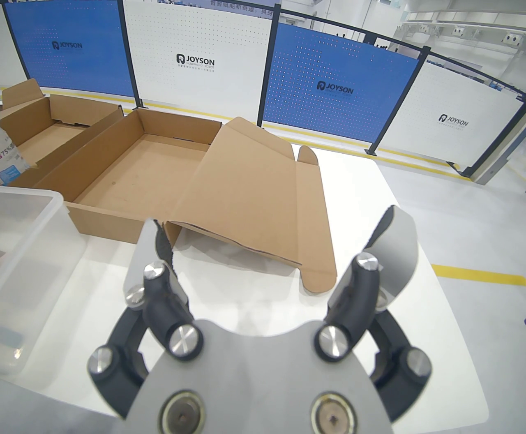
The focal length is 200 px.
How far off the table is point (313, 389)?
Measured up from the table, point (313, 389) is at 0.220 m.
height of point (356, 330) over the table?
Measured up from the table, point (356, 330) is at 0.220 m.
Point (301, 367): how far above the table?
Point (301, 367) is 0.219 m above the table.
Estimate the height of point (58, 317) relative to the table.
Measured up from the table, point (58, 317) is at 0.000 m.
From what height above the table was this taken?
The camera is 0.283 m above the table.
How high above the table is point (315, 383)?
Relative to the table, the height of point (315, 383) is 0.220 m.
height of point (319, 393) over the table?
Relative to the table, the height of point (319, 393) is 0.221 m.
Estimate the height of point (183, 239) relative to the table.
Relative to the table, the height of point (183, 239) is 0.000 m.
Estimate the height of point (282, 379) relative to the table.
Relative to the table, the height of point (282, 379) is 0.219 m.
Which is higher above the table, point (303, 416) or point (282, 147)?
The one that's higher is point (303, 416).
